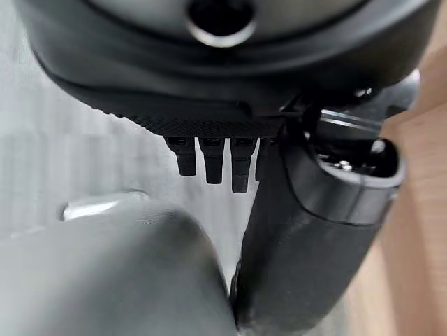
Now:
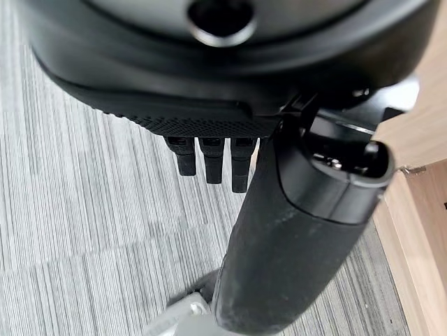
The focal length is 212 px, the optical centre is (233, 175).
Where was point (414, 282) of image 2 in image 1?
hidden
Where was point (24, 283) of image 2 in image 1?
out of view
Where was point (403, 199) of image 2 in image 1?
hidden
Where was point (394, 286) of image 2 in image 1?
hidden
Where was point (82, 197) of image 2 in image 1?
hidden
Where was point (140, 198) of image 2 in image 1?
hidden
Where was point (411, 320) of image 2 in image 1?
hidden
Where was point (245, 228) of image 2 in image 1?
on the gripper
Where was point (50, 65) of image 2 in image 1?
on the gripper
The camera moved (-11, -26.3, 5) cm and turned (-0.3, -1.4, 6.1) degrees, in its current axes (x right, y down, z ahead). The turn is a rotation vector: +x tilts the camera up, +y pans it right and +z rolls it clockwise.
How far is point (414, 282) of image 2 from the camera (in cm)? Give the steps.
Match in image 1: hidden, so can't triangulate
Depth: about 60.9 cm
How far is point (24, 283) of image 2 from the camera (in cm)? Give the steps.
Match in image 1: out of view, so can't triangulate
Depth: about 48.9 cm
